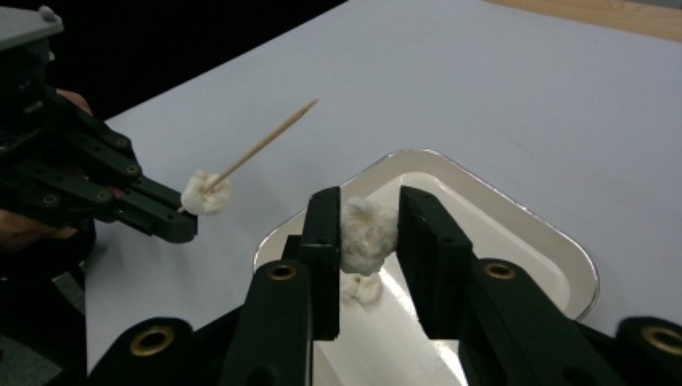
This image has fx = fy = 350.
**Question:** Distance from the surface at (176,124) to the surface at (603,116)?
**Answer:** 0.412 meters.

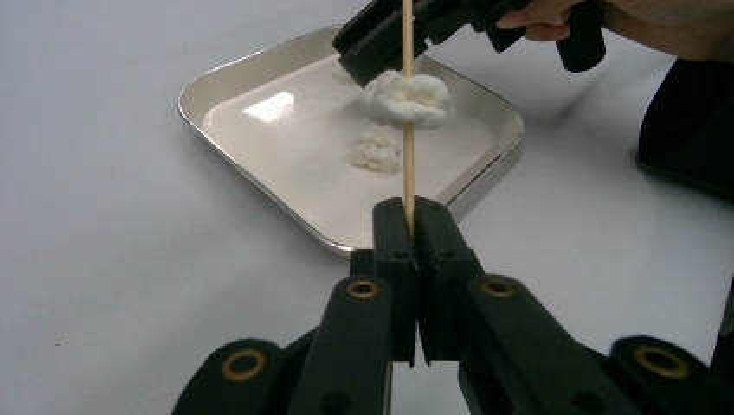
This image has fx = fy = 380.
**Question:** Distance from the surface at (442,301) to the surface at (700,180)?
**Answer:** 0.231 meters.

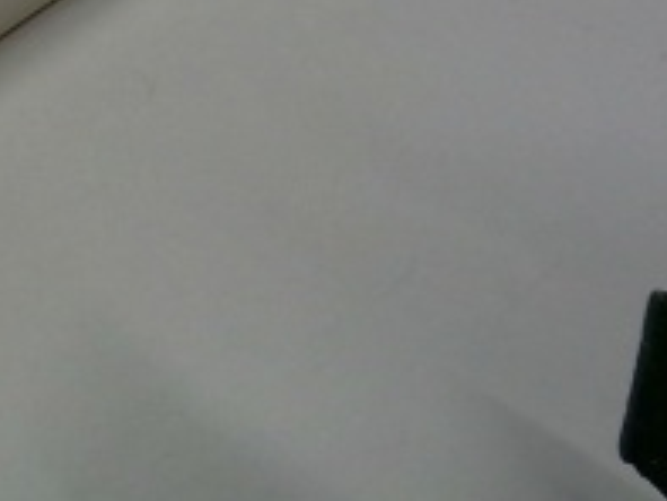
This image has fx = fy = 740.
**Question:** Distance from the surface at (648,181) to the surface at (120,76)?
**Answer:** 0.116 meters.

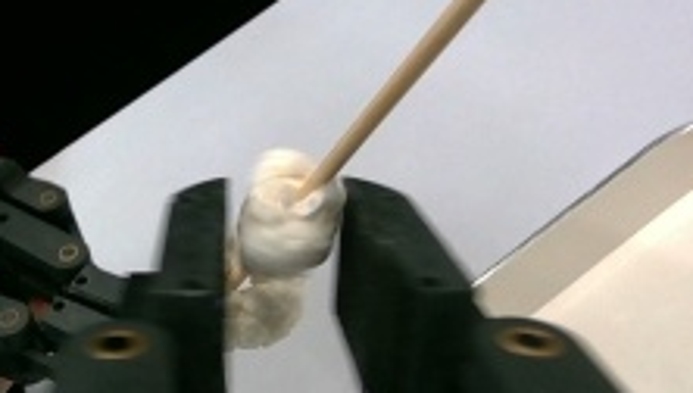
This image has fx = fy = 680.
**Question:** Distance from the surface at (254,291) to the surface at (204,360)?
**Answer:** 0.020 meters.

